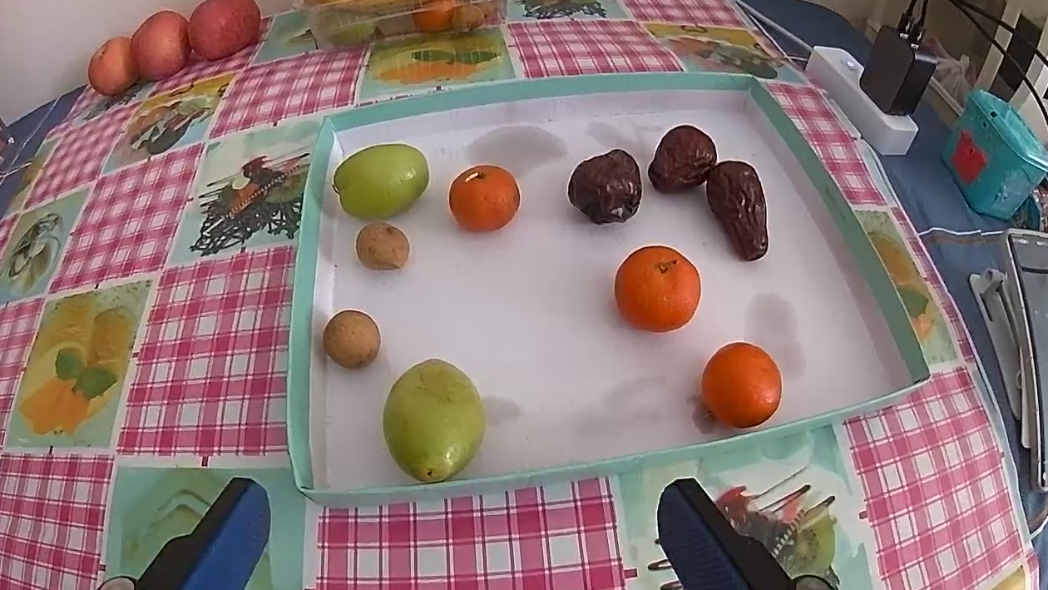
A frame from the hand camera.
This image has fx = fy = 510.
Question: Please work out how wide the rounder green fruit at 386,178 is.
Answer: 48mm.

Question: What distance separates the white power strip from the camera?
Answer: 294mm.

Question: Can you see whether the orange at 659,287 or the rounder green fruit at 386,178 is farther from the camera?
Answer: The rounder green fruit.

